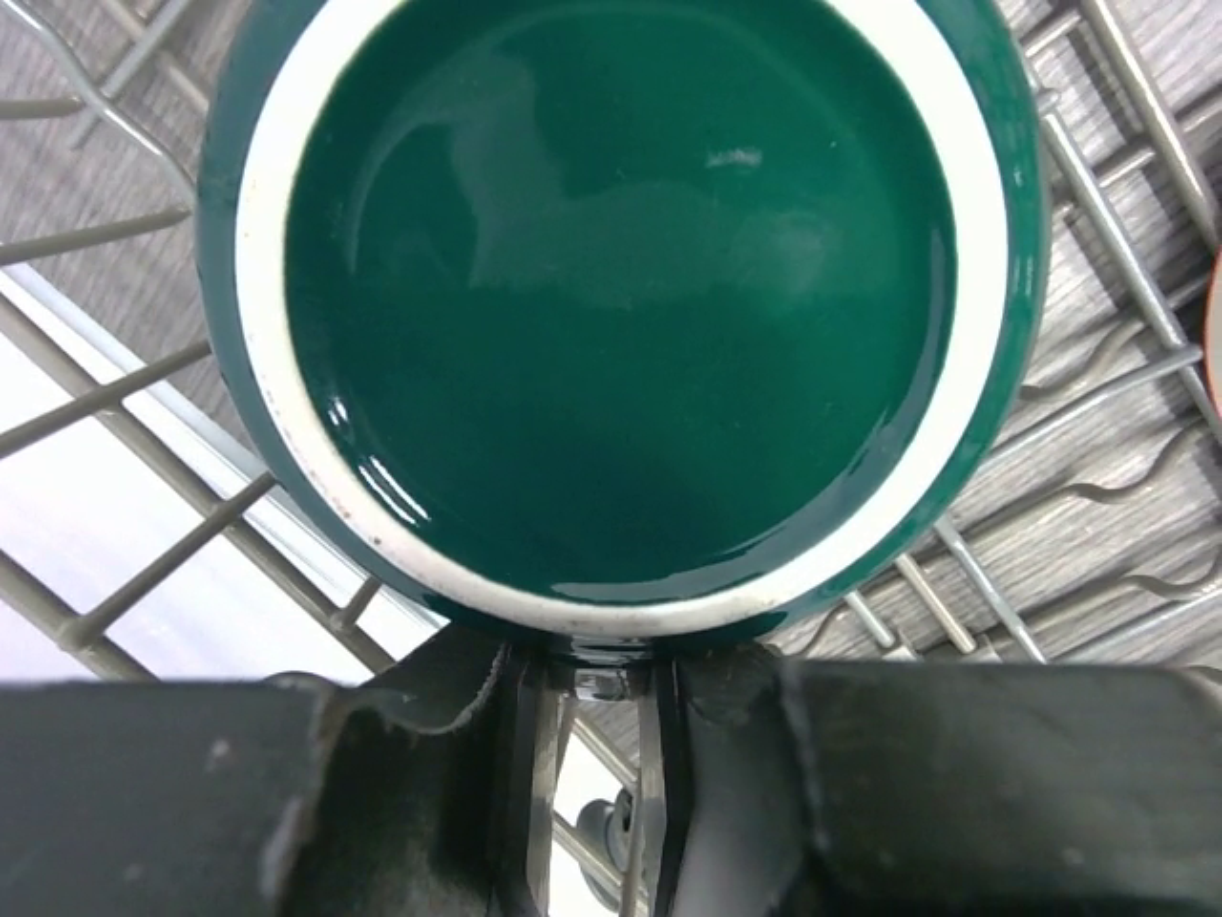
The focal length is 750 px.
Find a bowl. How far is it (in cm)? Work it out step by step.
Location: (625, 310)
Endpoints: (209, 319), (1035, 319)
Size in the image = 1035 - 209 = 826 px
True size ~ 8.0 cm
Distance = focal length * true size / size in the image = 750 * 8.0 / 826 = 7.3 cm
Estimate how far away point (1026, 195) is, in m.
0.064
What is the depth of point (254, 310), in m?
0.075
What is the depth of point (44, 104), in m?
0.157
